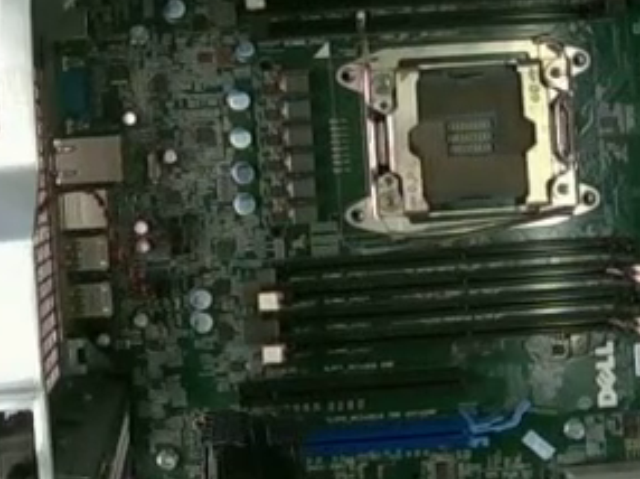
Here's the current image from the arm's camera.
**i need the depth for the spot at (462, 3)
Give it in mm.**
356 mm

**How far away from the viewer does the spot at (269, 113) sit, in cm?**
35.0 cm

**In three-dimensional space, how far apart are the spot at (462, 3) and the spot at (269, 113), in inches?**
3.5 in

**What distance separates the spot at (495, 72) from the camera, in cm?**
35.9 cm

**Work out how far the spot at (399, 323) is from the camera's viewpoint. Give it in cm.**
36.4 cm

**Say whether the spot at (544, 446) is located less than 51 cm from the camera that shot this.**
Yes

